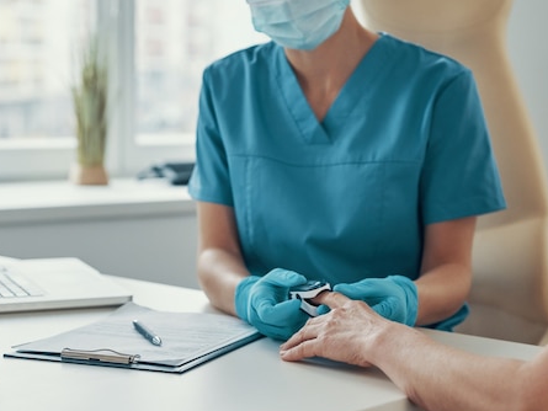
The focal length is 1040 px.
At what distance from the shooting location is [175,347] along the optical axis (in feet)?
4.07

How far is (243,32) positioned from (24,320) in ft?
5.60

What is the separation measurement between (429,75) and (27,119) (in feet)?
4.46

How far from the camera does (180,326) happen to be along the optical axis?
1354 mm

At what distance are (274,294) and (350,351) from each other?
205mm

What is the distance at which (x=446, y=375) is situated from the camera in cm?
105

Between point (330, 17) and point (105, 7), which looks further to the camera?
point (105, 7)

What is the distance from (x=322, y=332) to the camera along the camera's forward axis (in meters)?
1.20

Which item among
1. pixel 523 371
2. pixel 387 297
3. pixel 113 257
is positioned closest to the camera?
pixel 523 371

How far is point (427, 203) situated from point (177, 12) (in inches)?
57.1

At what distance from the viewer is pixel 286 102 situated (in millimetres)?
1738

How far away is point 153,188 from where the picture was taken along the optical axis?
8.56ft

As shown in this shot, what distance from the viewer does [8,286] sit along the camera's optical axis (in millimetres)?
1568

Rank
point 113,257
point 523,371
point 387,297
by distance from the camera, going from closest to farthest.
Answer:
point 523,371 → point 387,297 → point 113,257

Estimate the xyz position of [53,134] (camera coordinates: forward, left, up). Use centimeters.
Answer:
(276, 58, 19)

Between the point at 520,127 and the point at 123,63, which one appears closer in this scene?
the point at 520,127

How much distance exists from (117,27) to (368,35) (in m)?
1.15

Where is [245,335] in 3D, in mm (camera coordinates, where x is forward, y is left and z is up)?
(1309, 35, -163)

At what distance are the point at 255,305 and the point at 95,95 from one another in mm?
1357

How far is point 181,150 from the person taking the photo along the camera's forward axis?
9.51 feet

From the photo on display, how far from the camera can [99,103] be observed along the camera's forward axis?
8.41 feet

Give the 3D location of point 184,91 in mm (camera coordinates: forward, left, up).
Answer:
(2944, 252, 320)

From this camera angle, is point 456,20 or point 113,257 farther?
point 113,257
